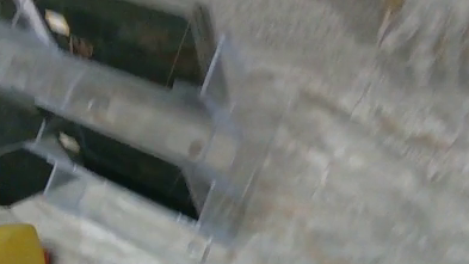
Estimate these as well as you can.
<question>Which is closer to the gripper's fingertips, the black cards near (115, 31) or the card holder near (133, 103)?
A: the black cards B: the card holder</question>
<answer>A</answer>
